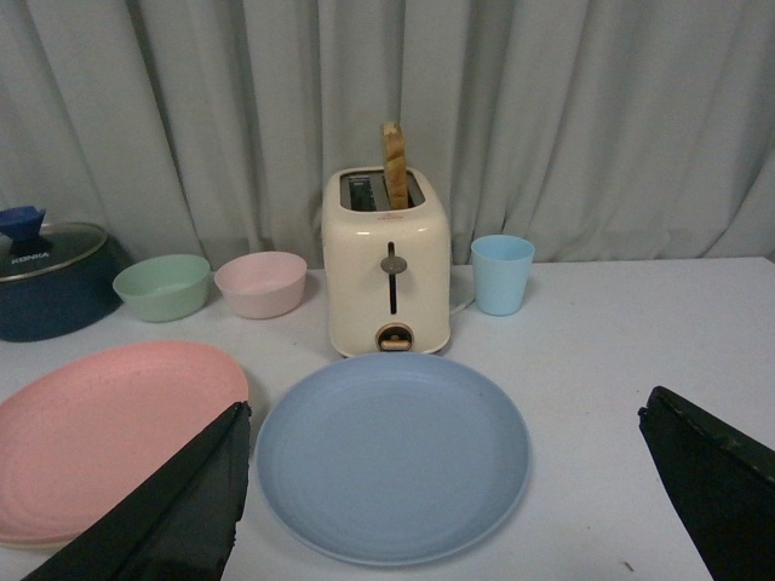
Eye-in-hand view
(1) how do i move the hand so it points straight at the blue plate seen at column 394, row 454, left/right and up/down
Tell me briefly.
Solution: 0.1 inches to the left and 10.0 inches down, roughly.
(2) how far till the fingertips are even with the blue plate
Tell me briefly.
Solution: Approximately 8.4 inches.
